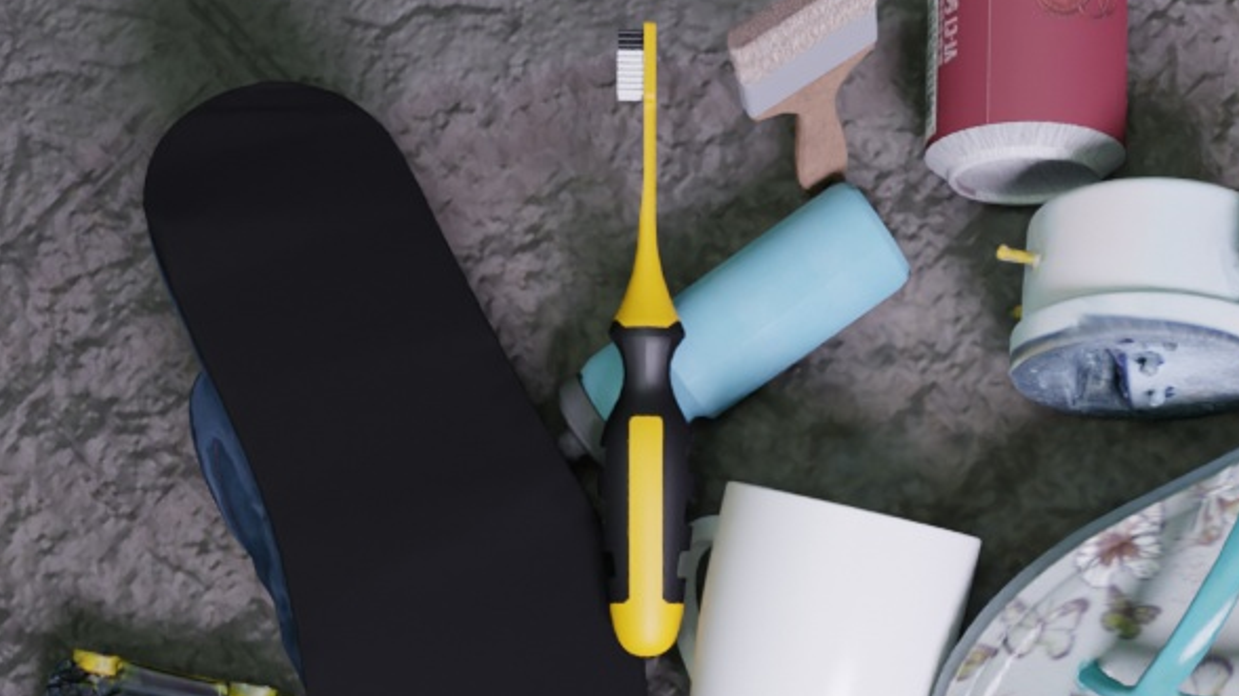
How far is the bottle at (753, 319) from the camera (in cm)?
63.5
